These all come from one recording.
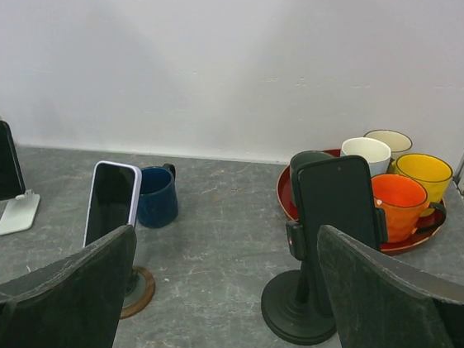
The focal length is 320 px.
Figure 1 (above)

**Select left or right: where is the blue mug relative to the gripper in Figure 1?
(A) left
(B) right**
(A) left

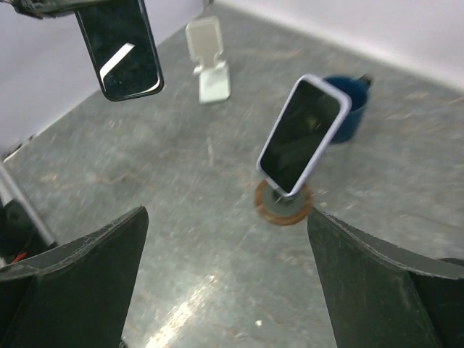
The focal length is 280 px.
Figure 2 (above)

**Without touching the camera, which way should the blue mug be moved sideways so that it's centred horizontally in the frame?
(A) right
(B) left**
(B) left

